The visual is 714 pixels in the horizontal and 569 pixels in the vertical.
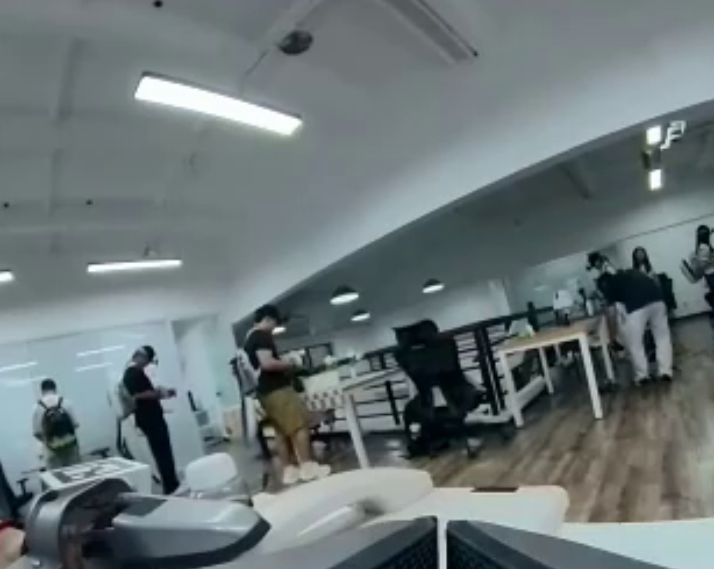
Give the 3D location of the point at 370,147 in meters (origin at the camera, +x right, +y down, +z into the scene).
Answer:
(0.111, -1.439, 3.679)

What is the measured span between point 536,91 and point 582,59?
1.461 ft

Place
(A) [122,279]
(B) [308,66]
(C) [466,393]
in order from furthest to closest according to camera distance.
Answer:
(A) [122,279]
(B) [308,66]
(C) [466,393]

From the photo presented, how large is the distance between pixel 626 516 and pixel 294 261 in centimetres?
441.5

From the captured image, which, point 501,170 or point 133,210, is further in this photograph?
point 133,210

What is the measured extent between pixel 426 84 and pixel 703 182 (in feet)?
14.57

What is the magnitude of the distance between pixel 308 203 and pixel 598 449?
13.167 ft

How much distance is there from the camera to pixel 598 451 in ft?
5.05

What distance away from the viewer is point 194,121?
11.009 feet

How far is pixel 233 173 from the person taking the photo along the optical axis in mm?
4280

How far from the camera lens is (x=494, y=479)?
5.662 ft

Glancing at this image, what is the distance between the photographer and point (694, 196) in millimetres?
3780

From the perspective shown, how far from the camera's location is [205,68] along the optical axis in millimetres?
2781

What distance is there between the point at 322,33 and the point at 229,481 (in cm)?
318.1

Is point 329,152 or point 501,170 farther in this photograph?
point 329,152

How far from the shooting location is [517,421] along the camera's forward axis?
2490 millimetres

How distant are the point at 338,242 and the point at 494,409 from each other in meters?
2.49

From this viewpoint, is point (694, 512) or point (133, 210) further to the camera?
point (133, 210)

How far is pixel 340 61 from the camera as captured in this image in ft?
9.68

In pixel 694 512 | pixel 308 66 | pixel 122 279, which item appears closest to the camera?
pixel 694 512

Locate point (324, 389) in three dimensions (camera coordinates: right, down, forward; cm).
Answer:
(-32.2, 95.4, 318.6)

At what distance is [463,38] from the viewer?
103.81 inches

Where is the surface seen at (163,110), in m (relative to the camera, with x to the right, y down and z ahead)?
(-1.814, -1.624, 3.113)
